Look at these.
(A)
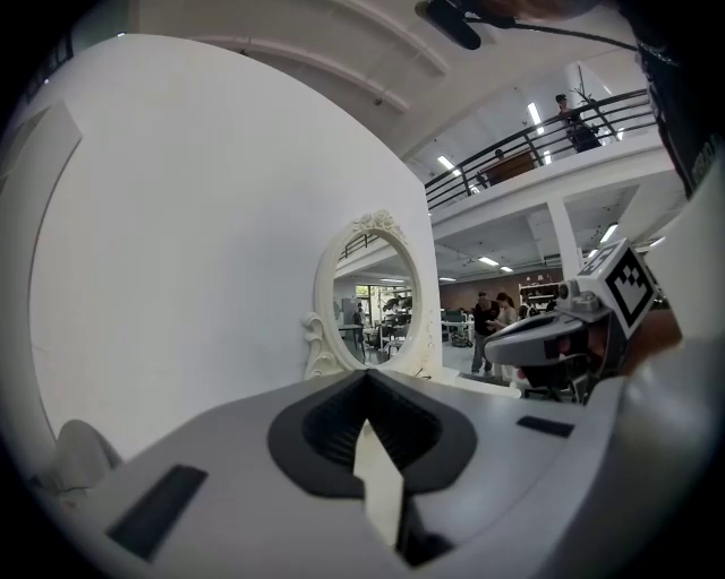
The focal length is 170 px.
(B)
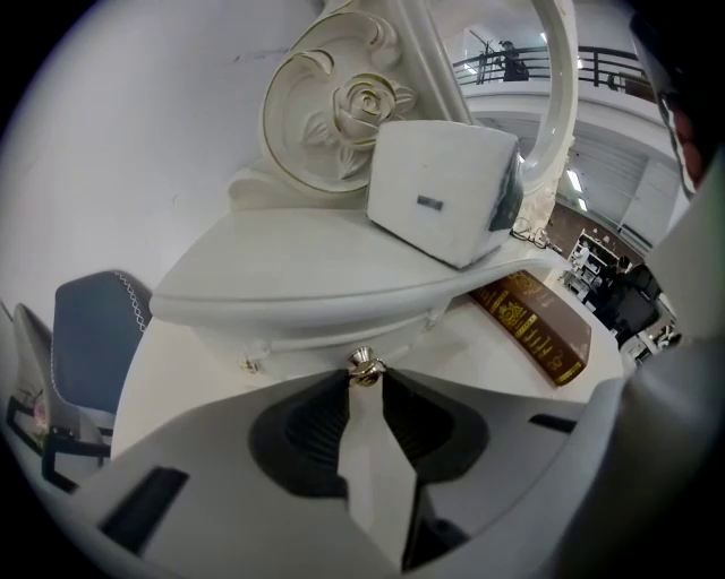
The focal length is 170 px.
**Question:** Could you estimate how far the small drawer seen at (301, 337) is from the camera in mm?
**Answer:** From the viewpoint of this photo, the small drawer seen at (301, 337) is 80 millimeters away.

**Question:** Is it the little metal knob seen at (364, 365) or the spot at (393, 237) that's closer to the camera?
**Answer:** Checking the little metal knob seen at (364, 365) against the spot at (393, 237), the one with less depth is the little metal knob seen at (364, 365).

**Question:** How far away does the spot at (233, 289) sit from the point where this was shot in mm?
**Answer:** The spot at (233, 289) lies at roughly 57 millimeters from the camera.

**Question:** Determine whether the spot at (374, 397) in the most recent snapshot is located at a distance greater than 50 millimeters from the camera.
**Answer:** Yes.

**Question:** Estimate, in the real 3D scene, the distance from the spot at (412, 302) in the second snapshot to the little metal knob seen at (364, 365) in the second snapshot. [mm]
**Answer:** The distance of the spot at (412, 302) in the second snapshot from the little metal knob seen at (364, 365) in the second snapshot is about 49 millimeters.

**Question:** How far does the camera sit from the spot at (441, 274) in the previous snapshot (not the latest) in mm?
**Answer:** The spot at (441, 274) in the previous snapshot (not the latest) is at a depth of 5533 millimeters.

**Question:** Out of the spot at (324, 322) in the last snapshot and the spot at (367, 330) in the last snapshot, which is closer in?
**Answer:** Comparing the spot at (324, 322) in the last snapshot and the spot at (367, 330) in the last snapshot, the smaller distance from the camera belongs to the spot at (324, 322) in the last snapshot.

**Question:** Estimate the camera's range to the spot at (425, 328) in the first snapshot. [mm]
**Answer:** In camera coordinates, the spot at (425, 328) in the first snapshot has a depth of 805 millimeters.

